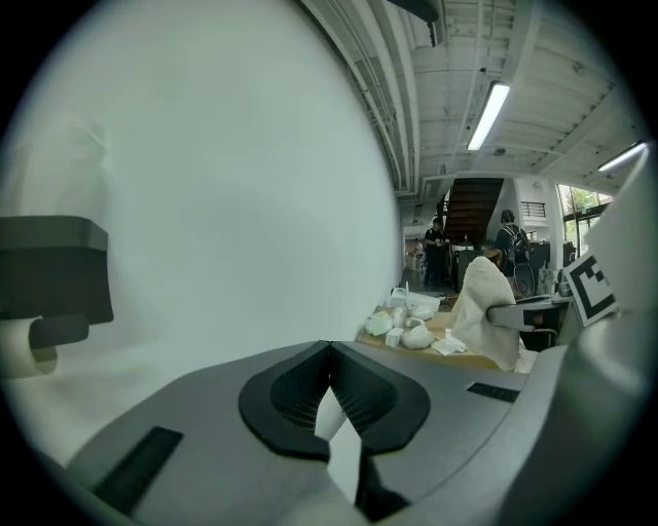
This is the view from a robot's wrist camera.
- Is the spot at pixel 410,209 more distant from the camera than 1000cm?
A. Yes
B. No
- B. No
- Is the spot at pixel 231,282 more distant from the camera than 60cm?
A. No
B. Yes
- A. No
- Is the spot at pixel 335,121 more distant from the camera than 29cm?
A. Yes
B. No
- A. Yes
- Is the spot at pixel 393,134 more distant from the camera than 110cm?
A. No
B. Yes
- B. Yes
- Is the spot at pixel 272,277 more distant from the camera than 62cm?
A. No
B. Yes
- A. No
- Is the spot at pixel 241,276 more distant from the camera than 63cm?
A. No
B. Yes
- A. No
